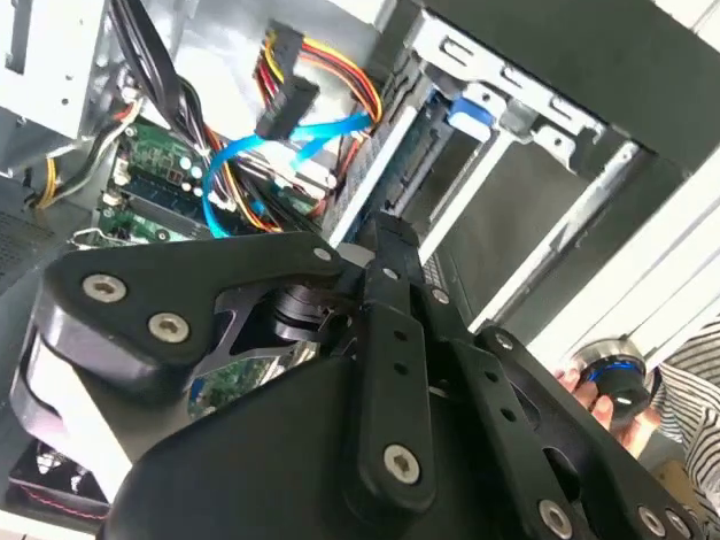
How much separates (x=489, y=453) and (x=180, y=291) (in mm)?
59

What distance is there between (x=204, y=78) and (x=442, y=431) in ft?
1.032

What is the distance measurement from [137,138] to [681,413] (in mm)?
841

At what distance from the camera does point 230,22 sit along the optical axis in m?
0.300

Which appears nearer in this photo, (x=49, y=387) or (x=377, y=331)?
(x=49, y=387)

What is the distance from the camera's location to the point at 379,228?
0.151m

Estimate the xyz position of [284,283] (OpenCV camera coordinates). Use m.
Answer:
(-0.017, 0.003, 0.100)

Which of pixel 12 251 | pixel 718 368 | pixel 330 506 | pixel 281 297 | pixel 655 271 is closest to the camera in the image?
pixel 330 506

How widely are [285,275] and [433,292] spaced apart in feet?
0.157

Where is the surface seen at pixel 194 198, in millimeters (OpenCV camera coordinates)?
(-124, -54, 340)

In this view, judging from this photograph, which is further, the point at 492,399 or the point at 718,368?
the point at 718,368

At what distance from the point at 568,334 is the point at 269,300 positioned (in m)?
0.412

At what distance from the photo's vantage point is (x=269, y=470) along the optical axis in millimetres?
61

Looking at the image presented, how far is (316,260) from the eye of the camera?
0.366 ft

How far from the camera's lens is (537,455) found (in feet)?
0.256

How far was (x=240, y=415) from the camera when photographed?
0.219 ft

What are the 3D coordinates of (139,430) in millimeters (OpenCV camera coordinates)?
(-31, 23, 64)

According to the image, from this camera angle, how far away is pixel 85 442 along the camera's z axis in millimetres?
65

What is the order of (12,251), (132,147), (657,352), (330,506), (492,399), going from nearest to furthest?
(330,506)
(492,399)
(12,251)
(132,147)
(657,352)

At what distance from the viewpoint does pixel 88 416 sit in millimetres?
64

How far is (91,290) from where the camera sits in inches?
2.71

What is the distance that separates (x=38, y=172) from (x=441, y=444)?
0.362m

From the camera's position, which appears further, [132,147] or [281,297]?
[132,147]
